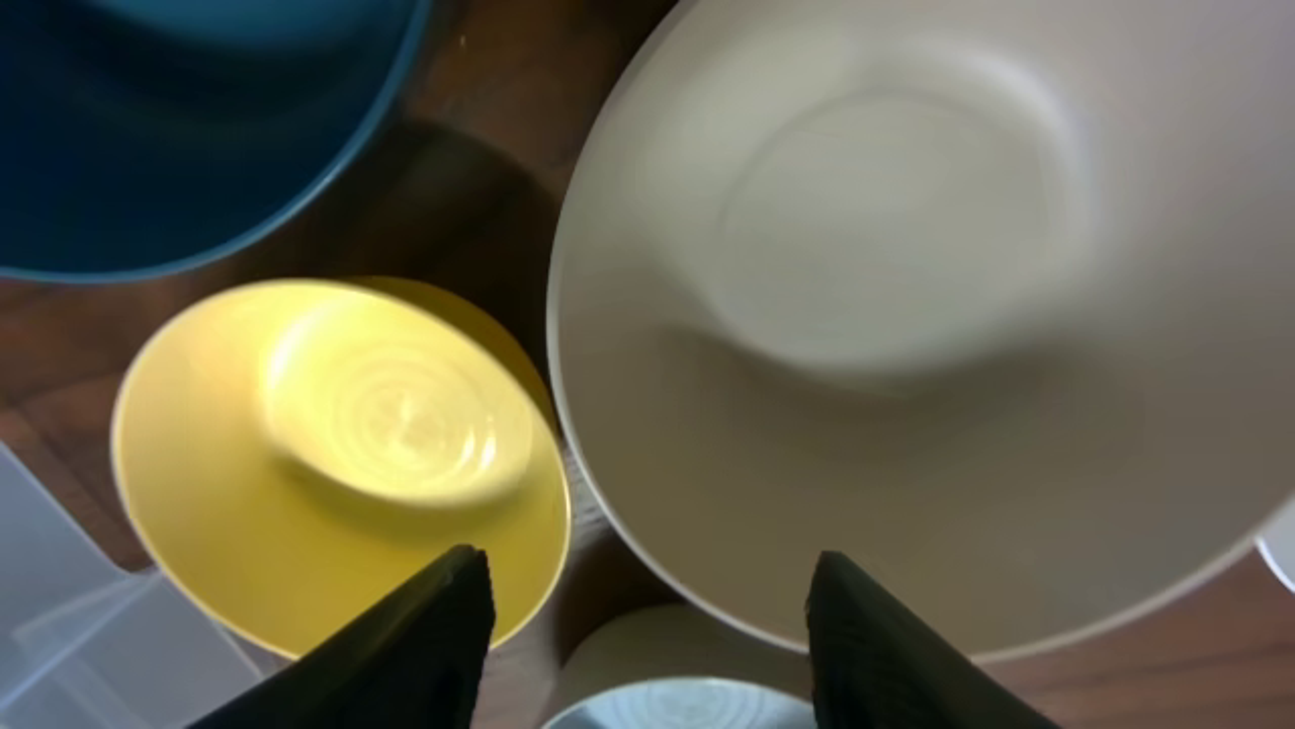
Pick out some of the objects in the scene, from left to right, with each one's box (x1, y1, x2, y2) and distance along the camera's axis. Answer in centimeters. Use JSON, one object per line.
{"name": "blue bowl", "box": [0, 0, 433, 281], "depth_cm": 17.1}
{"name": "clear plastic container", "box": [0, 446, 263, 729], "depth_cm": 24.9}
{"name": "yellow bowl", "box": [111, 279, 571, 658], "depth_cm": 21.7}
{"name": "beige bowl", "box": [548, 0, 1295, 660], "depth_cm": 19.4}

